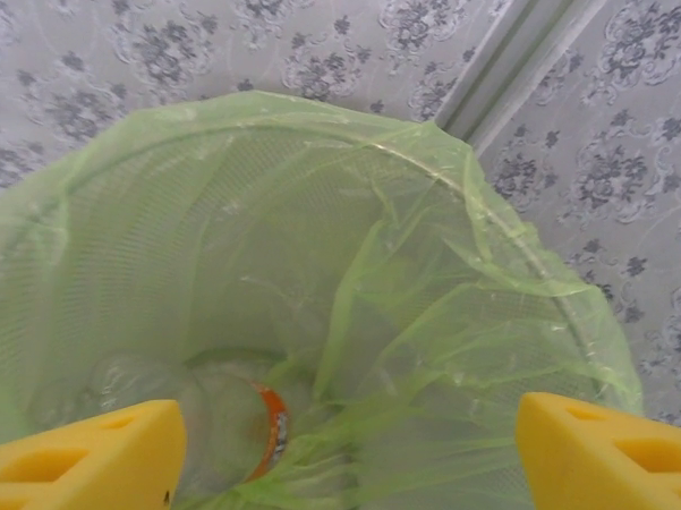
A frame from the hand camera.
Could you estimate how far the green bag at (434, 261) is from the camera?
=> 0.270 m
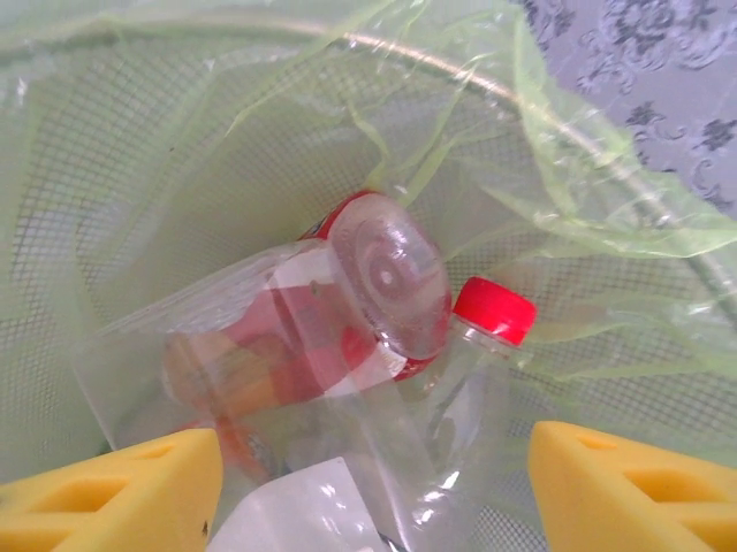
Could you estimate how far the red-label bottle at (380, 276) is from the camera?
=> 0.172 m
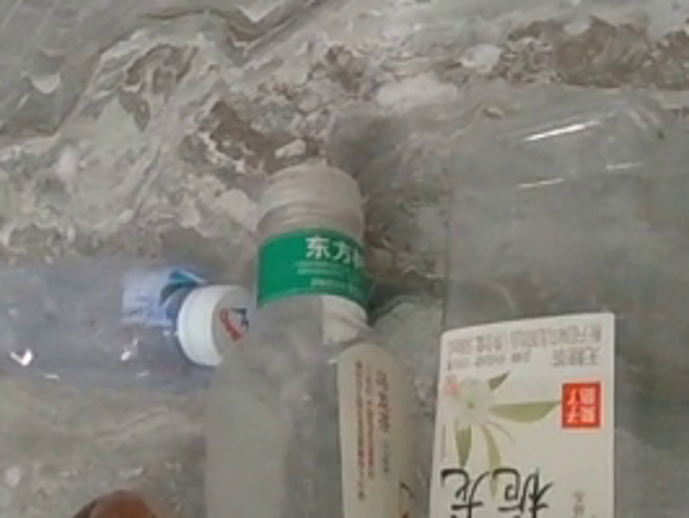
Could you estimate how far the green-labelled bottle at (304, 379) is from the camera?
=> 0.326 m
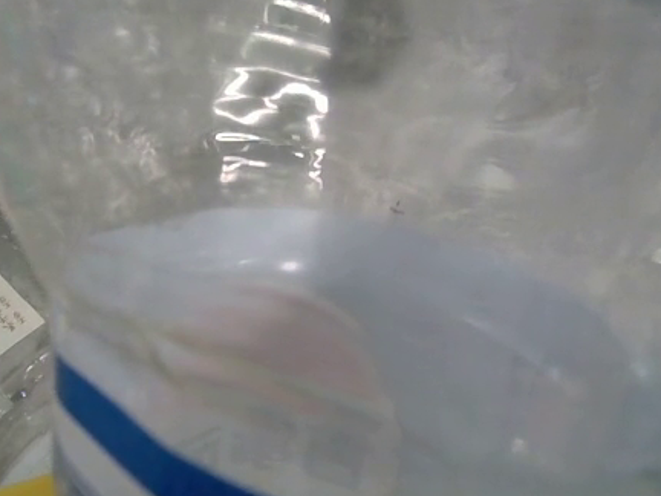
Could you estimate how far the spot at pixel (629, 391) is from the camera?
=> 0.281 m
